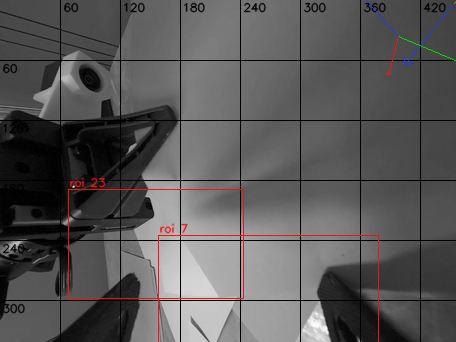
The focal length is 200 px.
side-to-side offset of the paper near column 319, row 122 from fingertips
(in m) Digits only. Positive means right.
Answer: +0.042
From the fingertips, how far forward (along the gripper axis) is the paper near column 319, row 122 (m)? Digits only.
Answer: 0.033
